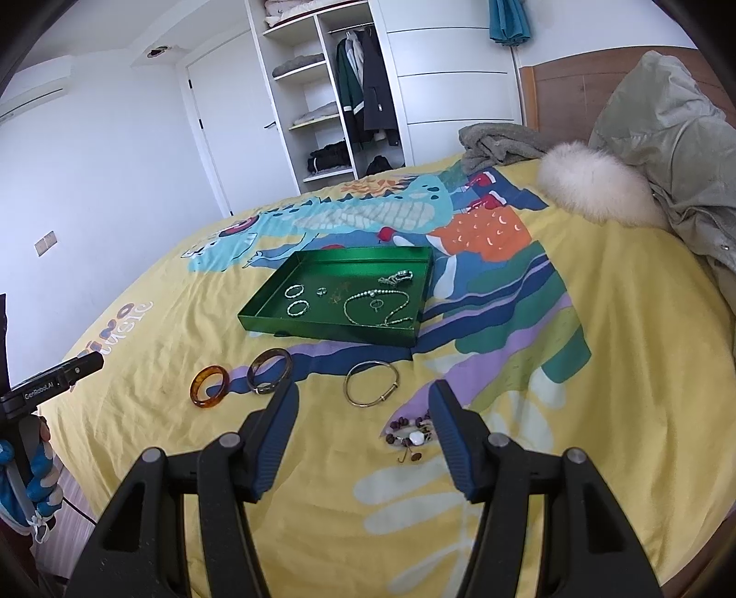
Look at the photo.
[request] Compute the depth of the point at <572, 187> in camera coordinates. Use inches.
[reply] 13.4 inches
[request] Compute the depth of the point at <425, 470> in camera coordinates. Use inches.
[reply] 9.0 inches
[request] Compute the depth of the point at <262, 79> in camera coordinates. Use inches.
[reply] 63.9 inches
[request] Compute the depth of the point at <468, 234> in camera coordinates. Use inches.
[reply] 20.7 inches
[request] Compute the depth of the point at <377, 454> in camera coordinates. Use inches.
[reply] 10.3 inches
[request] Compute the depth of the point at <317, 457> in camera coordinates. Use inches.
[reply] 10.7 inches
